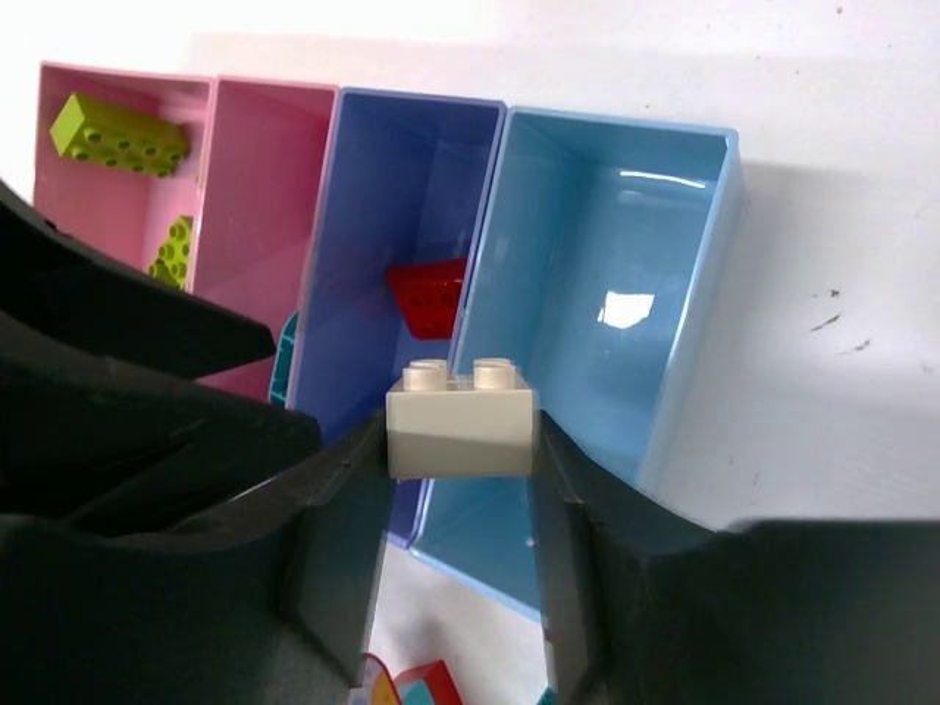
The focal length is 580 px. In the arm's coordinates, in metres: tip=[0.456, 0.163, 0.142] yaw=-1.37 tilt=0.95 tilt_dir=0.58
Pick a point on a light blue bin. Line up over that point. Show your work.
Light blue bin: at (611, 213)
Where the gripper would land: (460, 422)
Error right in the image ≈ 0.007 m
Error up in the image ≈ 0.075 m
Image right, in the arm's axes = (cos(yaw), sin(yaw)) = (cos(-1.37), sin(-1.37)) = (0.199, -0.980)
Image up, in the arm's axes = (-sin(yaw), cos(yaw)) = (0.980, 0.199)
Move = error right * image right + error up * image up = 0.007 * (0.199, -0.980) + 0.075 * (0.980, 0.199) = (0.075, 0.008) m
Goal = tip + move = (0.456, 0.163) + (0.075, 0.008) = (0.531, 0.171) m
Distance to move = sqrt(0.075^2 + 0.008^2) = 0.075 m
Lined up before moving (within 0.02 m)? 0.075 >= 0.02, so no
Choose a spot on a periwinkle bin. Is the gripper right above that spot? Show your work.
Periwinkle bin: at (413, 157)
Where the gripper would land: (460, 422)
Error right in the image ≈ -0.080 m
Error up in the image ≈ 0.105 m
Image right, in the arm's axes = (cos(yaw), sin(yaw)) = (cos(-1.37), sin(-1.37)) = (0.199, -0.980)
Image up, in the arm's axes = (-sin(yaw), cos(yaw)) = (0.980, 0.199)
Move = error right * image right + error up * image up = -0.080 * (0.199, -0.980) + 0.105 * (0.980, 0.199) = (0.087, 0.099) m
Goal = tip + move = (0.456, 0.163) + (0.087, 0.099) = (0.543, 0.262) m
Distance to move = sqrt(0.087^2 + 0.099^2) = 0.132 m
Lined up (within 0.02 m)? 0.132 >= 0.02, so no
